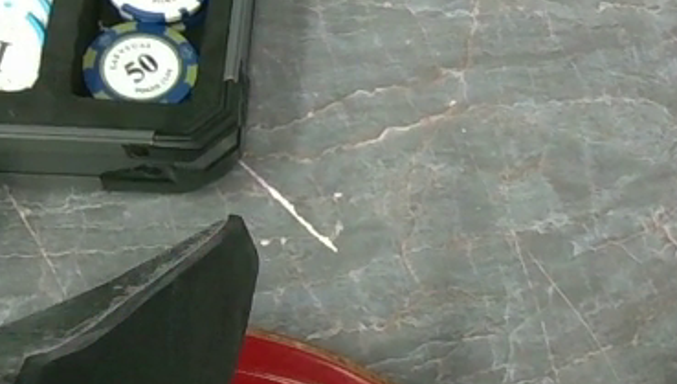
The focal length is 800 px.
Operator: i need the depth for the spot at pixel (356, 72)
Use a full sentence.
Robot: From the viewpoint of this photo, the spot at pixel (356, 72) is 35.9 centimetres away.
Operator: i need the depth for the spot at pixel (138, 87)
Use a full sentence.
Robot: From the viewpoint of this photo, the spot at pixel (138, 87) is 30.6 centimetres away.
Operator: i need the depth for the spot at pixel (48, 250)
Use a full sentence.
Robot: From the viewpoint of this photo, the spot at pixel (48, 250) is 32.0 centimetres away.
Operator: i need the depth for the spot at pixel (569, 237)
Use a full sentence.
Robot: From the viewpoint of this photo, the spot at pixel (569, 237) is 33.3 centimetres away.
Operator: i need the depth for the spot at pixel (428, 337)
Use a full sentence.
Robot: From the viewpoint of this photo, the spot at pixel (428, 337) is 31.4 centimetres away.
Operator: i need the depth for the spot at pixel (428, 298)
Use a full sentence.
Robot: From the viewpoint of this photo, the spot at pixel (428, 298) is 31.9 centimetres away.
